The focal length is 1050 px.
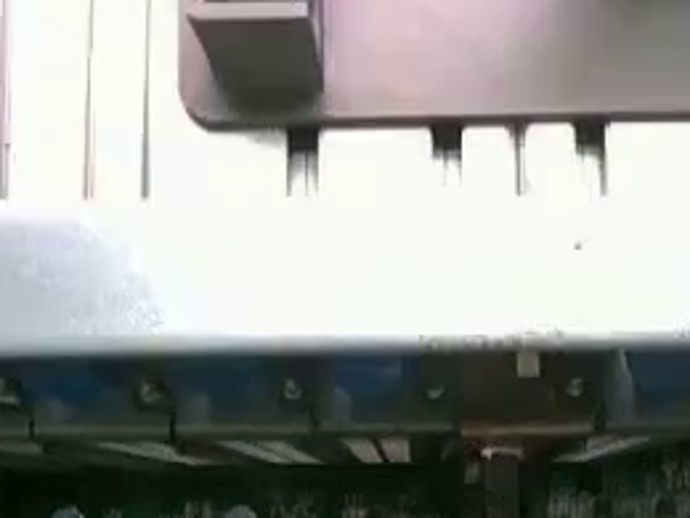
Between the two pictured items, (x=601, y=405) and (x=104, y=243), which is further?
(x=601, y=405)

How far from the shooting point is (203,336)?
112 millimetres

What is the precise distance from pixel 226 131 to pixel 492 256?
19.8 cm

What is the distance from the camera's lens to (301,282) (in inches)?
4.45

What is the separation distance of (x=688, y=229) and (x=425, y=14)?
202mm

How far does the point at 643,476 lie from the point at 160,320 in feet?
0.565

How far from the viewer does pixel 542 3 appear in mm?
301

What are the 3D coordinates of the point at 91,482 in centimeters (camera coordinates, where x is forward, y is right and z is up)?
(26.0, -6.2, -5.5)

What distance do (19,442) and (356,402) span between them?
0.054m

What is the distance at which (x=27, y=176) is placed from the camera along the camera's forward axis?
302 millimetres

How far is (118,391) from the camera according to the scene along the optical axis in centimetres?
15.2

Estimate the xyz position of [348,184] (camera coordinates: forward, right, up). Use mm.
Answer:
(295, 2, 20)

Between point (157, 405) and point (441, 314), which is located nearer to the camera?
point (441, 314)

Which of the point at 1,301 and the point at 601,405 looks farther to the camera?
the point at 601,405

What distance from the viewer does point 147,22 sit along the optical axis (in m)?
0.312

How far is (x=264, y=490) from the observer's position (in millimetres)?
257

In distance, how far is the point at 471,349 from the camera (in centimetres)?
11.2

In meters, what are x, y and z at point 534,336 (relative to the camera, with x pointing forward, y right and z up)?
(0.110, 0.020, -0.008)

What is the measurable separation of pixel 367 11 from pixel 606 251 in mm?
204

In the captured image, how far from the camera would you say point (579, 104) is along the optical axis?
0.293 metres

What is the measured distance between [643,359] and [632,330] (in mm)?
31
